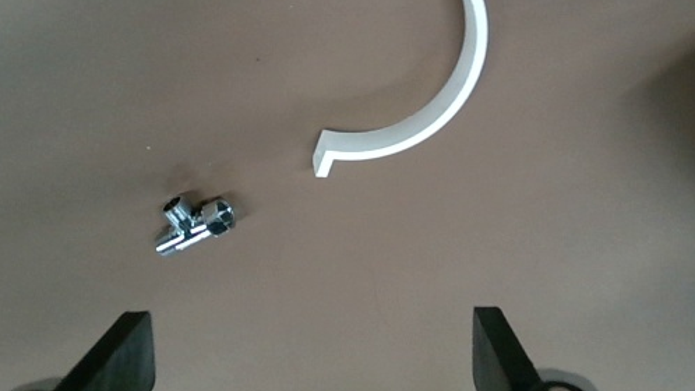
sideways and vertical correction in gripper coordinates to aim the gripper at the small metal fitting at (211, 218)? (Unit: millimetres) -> In the end effector's frame, pointing the fingers straight at the small metal fitting at (211, 218) calls for a shift of 88 millimetres to the left and 29 millimetres down.
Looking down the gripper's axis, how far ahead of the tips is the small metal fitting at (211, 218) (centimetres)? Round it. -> 21 centimetres ahead.
